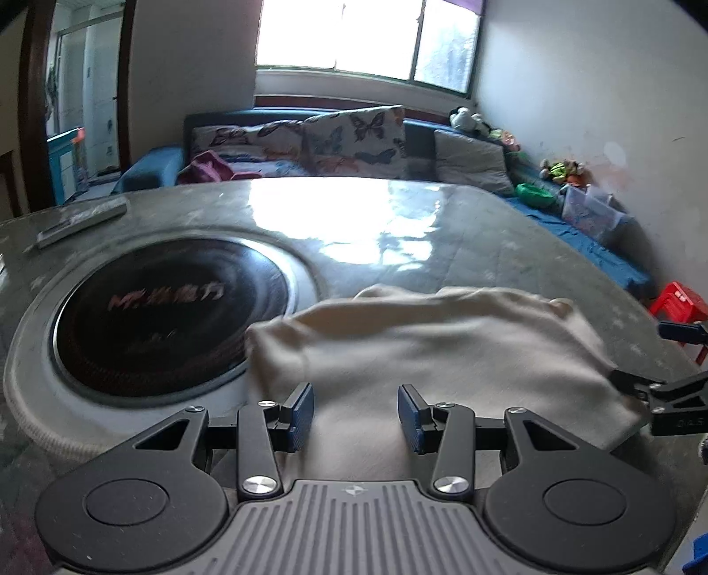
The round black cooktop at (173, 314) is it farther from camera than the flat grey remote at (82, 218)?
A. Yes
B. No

B

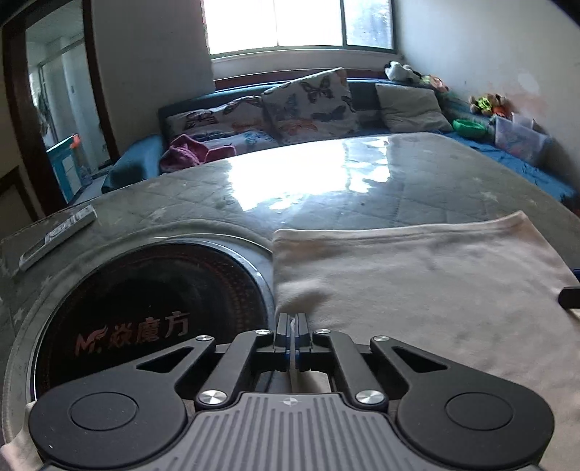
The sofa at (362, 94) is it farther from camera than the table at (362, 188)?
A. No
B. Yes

B

